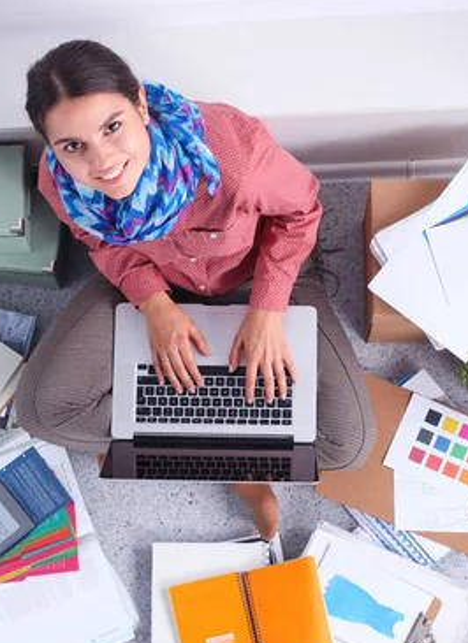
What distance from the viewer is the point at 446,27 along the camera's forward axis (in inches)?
53.0

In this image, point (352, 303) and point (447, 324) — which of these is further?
point (352, 303)

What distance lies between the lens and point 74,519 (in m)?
1.64

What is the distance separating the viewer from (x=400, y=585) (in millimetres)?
1594

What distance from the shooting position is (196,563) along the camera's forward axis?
162 centimetres

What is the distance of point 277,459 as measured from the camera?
1411 millimetres

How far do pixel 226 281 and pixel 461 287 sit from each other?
376 millimetres

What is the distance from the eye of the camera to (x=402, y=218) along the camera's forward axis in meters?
1.47

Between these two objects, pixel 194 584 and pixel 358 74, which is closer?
pixel 358 74

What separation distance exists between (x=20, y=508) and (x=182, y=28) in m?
0.88

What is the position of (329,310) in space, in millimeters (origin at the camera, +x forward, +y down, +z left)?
(1506, -19, -160)

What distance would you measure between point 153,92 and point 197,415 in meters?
0.54

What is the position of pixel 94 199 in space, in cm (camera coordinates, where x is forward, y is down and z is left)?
(115, -16, 18)

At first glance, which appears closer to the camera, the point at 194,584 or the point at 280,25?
the point at 280,25

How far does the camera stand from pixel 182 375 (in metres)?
1.39

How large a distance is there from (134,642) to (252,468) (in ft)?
1.46

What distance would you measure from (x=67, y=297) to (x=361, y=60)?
0.72m

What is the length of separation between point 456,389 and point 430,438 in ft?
0.39

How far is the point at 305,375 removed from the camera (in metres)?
1.43

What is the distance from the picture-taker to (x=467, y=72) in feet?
4.39

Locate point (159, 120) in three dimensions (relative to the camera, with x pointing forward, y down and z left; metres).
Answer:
(1.07, -0.24, 0.09)
